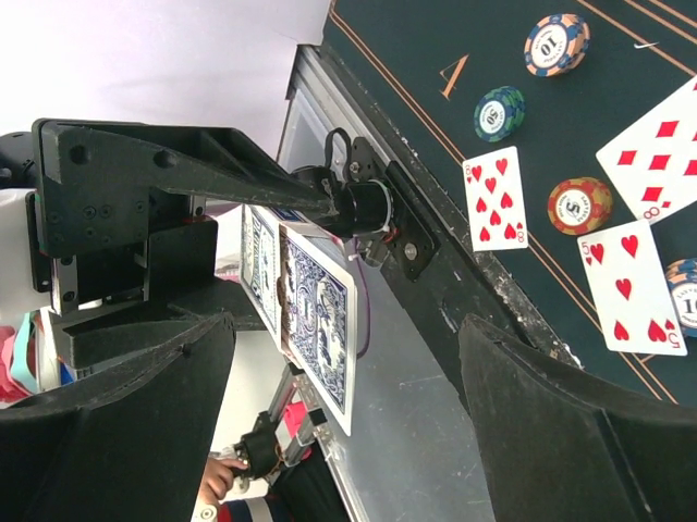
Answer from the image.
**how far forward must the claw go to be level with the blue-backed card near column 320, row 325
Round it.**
1 cm ahead.

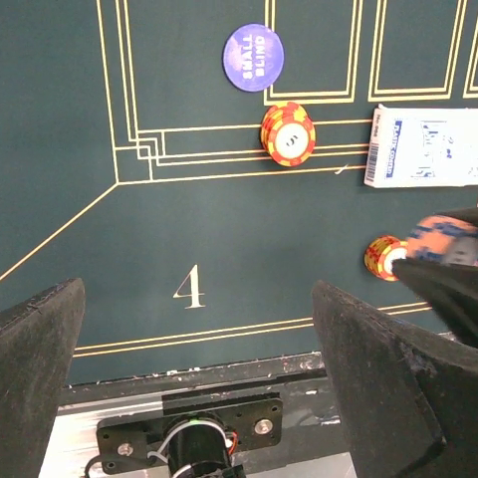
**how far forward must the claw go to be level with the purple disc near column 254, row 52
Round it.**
22 cm ahead.

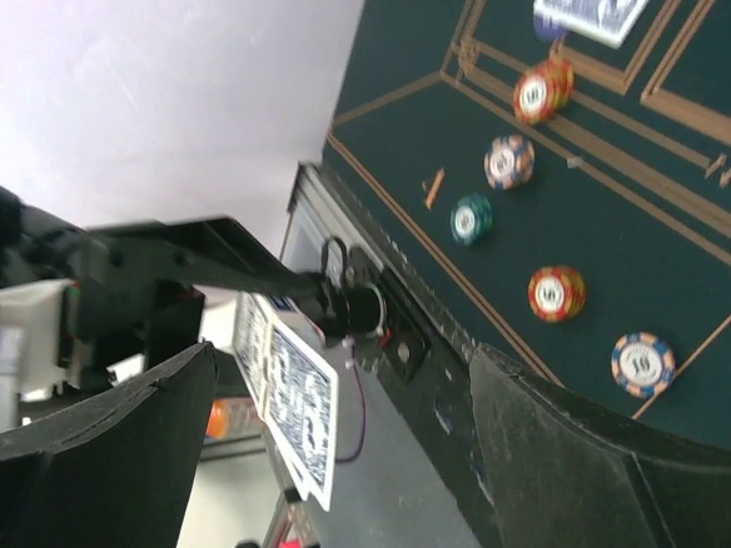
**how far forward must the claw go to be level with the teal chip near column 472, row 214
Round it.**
26 cm ahead.

